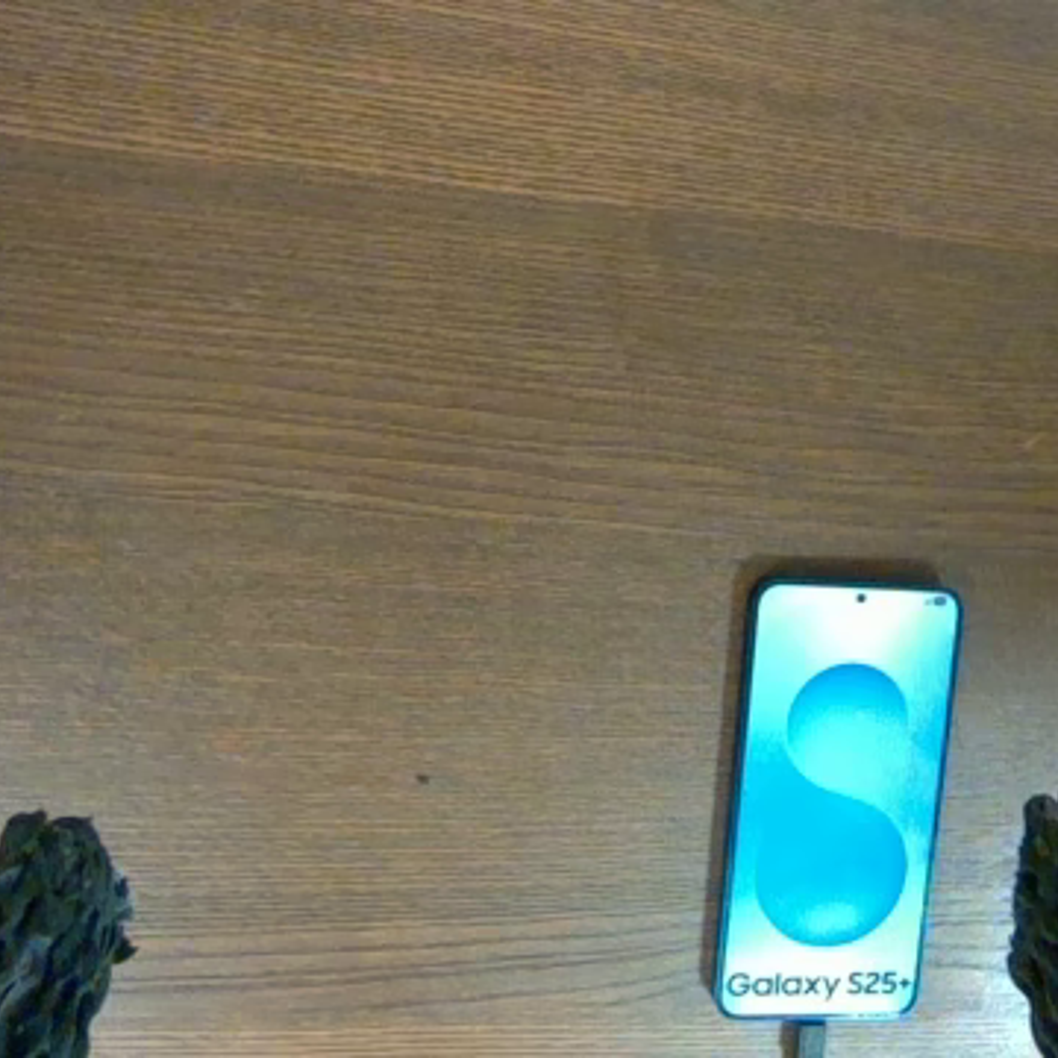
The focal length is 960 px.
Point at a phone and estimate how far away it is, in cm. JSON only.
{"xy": [847, 686], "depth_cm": 32.6}
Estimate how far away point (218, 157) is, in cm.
28.7
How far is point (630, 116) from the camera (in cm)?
30.4
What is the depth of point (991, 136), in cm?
32.2
